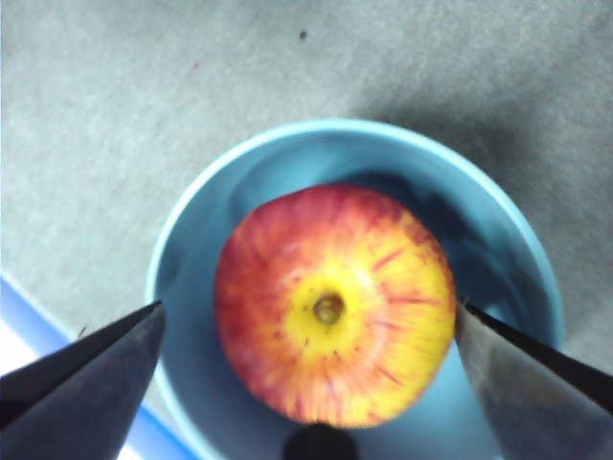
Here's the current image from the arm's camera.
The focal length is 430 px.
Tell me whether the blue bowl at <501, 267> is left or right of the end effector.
Right
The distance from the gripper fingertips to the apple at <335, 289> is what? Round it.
Approximately 2 centimeters
